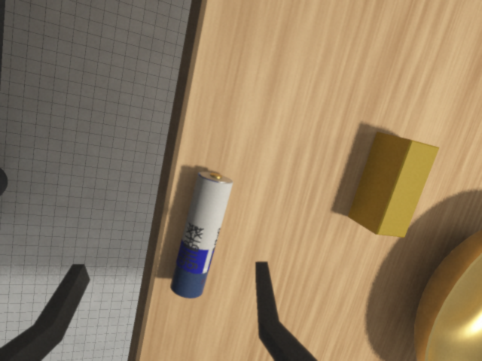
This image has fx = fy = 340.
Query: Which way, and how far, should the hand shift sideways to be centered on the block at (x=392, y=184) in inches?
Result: 4.6 inches to the right, roughly.
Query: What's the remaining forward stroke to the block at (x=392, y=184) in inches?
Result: That'd be 2.4 inches.
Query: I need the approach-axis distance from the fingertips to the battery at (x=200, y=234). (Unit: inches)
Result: About 1.1 inches.
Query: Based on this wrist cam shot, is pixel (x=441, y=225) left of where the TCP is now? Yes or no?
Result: no
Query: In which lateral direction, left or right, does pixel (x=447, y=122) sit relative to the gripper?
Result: Right, as far as I can tell.
